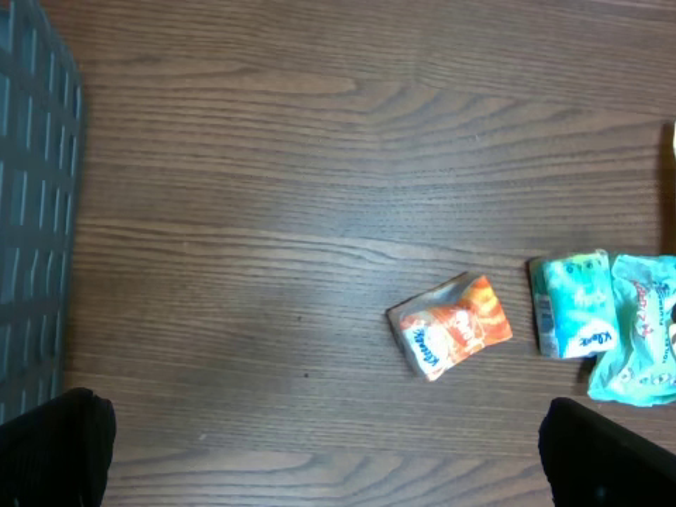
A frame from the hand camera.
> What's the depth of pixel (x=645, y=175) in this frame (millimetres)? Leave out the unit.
381
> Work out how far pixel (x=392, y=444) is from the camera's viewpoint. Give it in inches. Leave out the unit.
13.6
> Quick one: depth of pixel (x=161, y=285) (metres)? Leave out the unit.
0.326
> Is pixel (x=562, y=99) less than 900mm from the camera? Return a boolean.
true
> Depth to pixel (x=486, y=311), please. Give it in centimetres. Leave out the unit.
32.4
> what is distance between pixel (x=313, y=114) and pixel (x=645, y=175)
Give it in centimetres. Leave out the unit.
27.7
